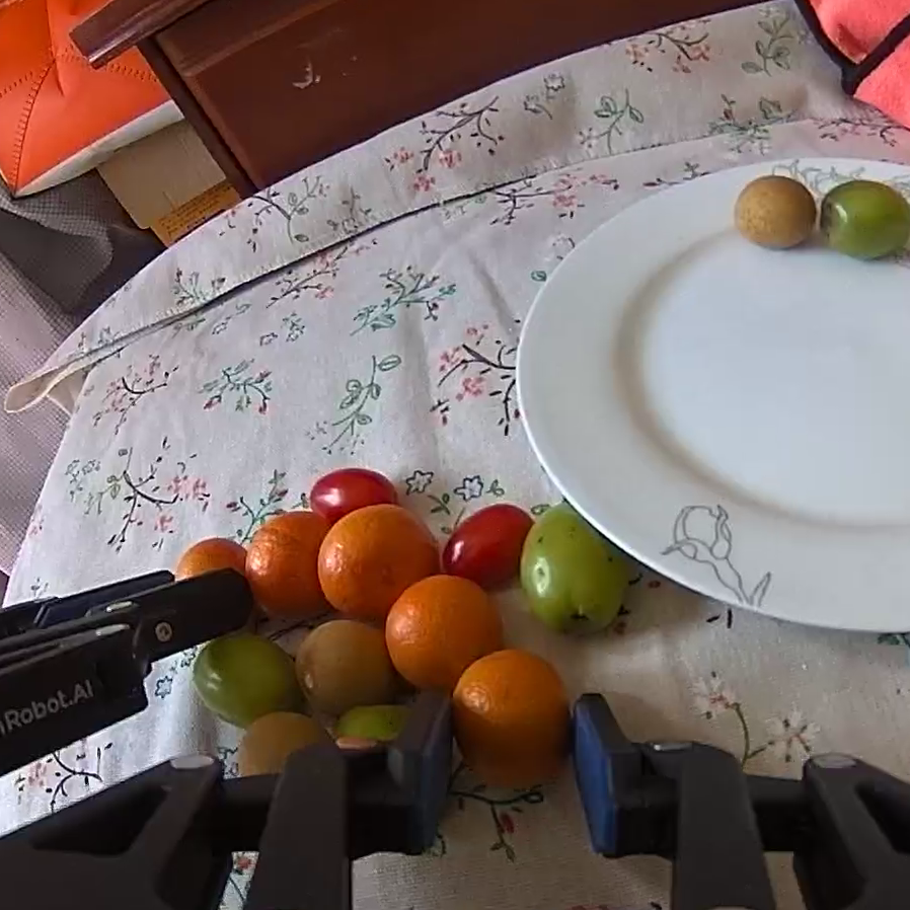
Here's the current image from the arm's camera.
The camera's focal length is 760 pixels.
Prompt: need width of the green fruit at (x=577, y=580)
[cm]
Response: about 3.0 cm

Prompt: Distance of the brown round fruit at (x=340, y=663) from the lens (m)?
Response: about 0.189 m

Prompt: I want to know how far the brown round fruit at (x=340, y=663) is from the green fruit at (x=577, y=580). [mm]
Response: about 64 mm

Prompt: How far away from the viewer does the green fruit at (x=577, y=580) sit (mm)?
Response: about 181 mm

